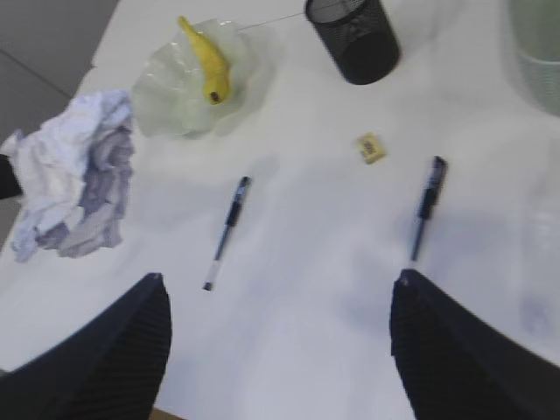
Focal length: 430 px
Centering the tool tip on the pens calls for a sideways translation of 5.5 cm to the left.
The axial distance from the jaws to the pens is 37.7 cm.
